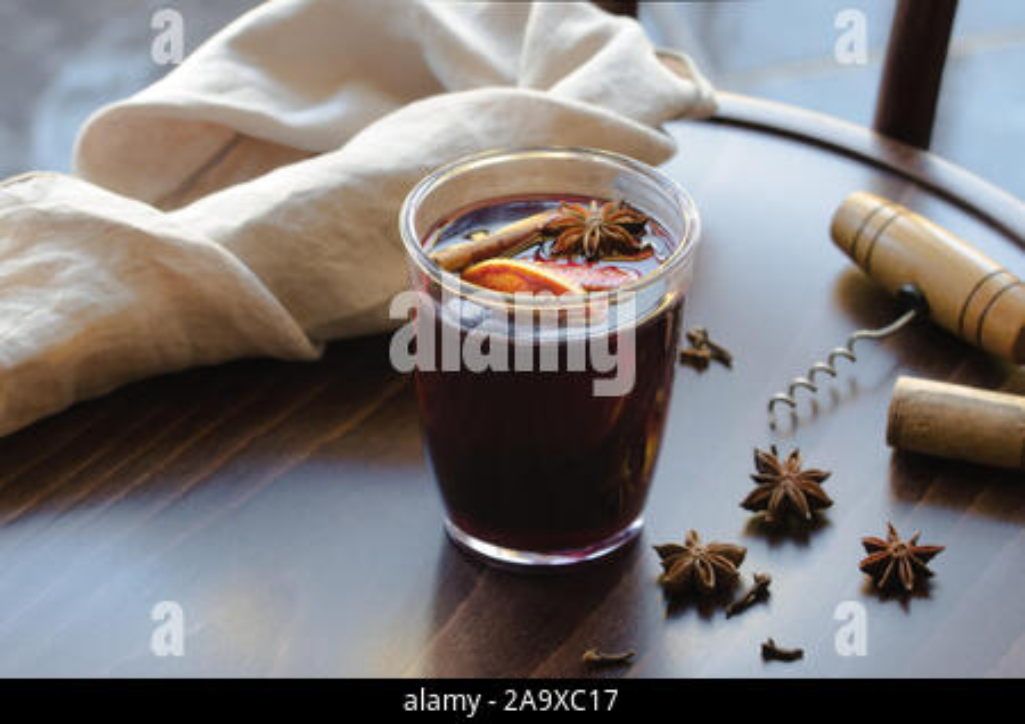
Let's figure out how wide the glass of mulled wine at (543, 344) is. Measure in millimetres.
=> 71
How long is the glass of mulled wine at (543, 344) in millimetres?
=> 104
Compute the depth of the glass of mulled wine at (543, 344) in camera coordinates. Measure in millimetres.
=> 464
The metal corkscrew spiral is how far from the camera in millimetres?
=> 575
